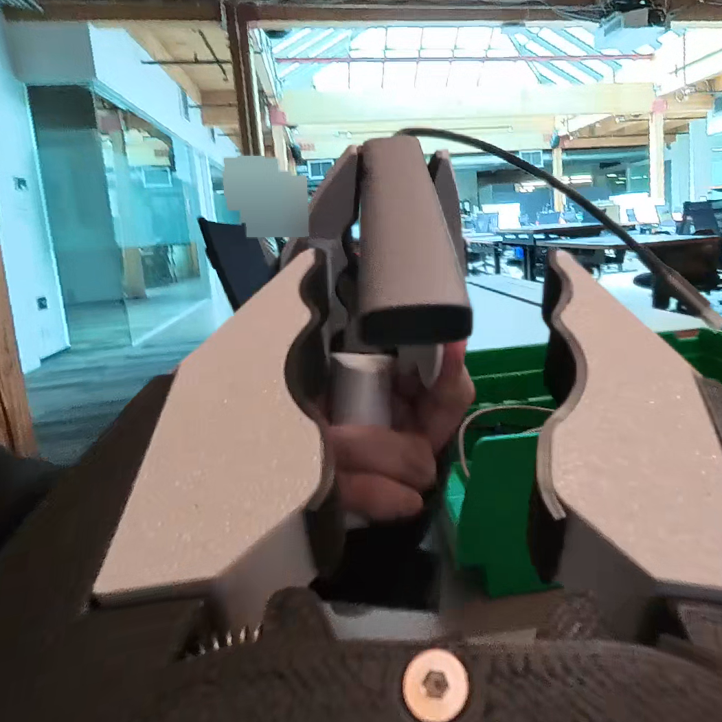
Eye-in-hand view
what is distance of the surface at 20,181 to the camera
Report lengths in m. 4.728 meters
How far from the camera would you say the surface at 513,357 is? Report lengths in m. 0.499 meters
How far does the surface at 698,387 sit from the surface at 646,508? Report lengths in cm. 2.7 centimeters
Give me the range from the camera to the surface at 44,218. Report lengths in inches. 199.2 inches
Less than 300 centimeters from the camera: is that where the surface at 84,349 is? No
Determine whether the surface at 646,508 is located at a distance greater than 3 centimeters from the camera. Yes
